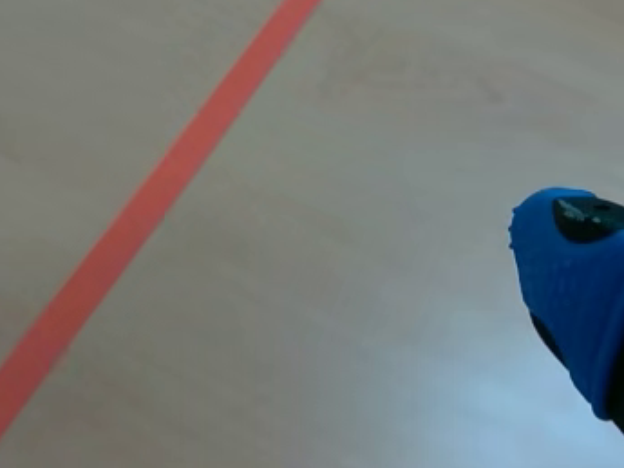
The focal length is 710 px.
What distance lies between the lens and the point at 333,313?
311 mm

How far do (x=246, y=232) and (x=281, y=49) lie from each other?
0.386 ft

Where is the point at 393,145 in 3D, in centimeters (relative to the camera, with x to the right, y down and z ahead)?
(4.1, -4.5, 35.5)

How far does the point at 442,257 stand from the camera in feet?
1.06

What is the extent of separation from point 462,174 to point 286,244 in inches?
3.64

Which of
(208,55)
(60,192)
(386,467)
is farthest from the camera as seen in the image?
(208,55)

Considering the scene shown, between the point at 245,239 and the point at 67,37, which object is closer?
the point at 245,239

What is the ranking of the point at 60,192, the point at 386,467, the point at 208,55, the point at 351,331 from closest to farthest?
the point at 386,467 < the point at 351,331 < the point at 60,192 < the point at 208,55

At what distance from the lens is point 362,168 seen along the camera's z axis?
0.35m

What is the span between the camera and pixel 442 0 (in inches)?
15.94

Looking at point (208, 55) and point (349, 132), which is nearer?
point (349, 132)

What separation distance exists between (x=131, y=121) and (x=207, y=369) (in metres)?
0.14

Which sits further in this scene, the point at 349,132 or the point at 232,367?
the point at 349,132

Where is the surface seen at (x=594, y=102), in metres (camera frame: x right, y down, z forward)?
(0.145, -0.068, 0.364)

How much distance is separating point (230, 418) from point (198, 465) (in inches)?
0.86

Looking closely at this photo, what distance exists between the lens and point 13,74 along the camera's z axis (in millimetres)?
386

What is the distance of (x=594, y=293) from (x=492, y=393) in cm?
20.9

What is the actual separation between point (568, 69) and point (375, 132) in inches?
4.42

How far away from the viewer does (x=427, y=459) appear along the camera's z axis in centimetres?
28.0

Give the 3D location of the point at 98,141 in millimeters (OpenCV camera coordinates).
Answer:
(-111, -48, 362)

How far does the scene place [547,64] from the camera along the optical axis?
37.8cm

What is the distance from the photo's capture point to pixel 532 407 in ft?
0.95

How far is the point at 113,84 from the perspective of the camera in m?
0.38
